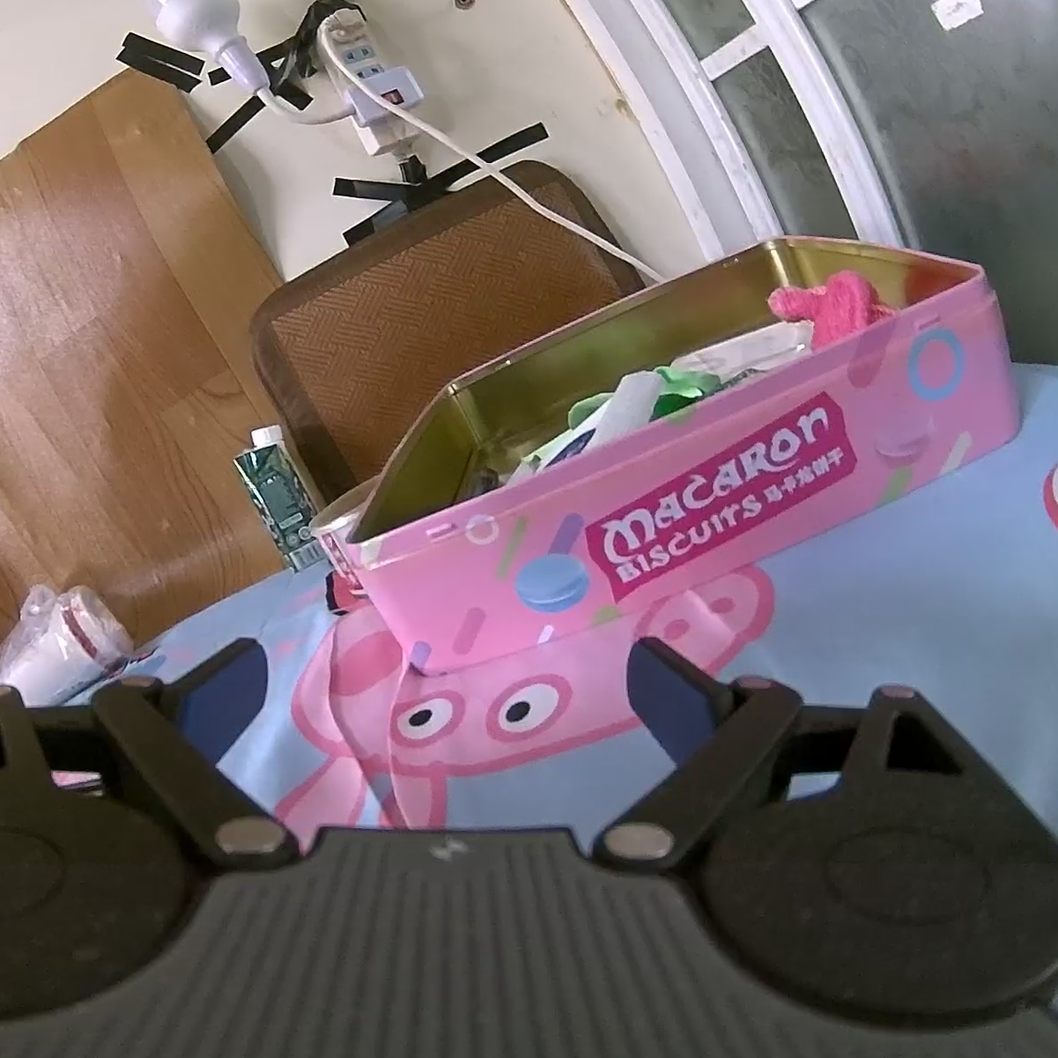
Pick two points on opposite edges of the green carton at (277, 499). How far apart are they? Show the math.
Actual span ≈ 5.0 cm
Edges: (256, 508), (306, 487)
Span in pixels = √((306 − 256)² + (508 − 487)²) = 54 px
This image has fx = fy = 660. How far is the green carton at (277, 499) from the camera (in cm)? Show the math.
Distance from the camera = focal length × actual span / span in pixels = 660 × 5.0 / 54 = 61.1 cm
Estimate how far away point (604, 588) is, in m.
0.247
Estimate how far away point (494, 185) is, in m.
0.579
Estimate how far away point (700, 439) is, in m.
0.218
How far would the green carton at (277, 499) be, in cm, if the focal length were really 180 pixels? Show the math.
Distance from the camera = focal length × actual span / span in pixels = 180 × 5.0 / 54 = 16.7 cm
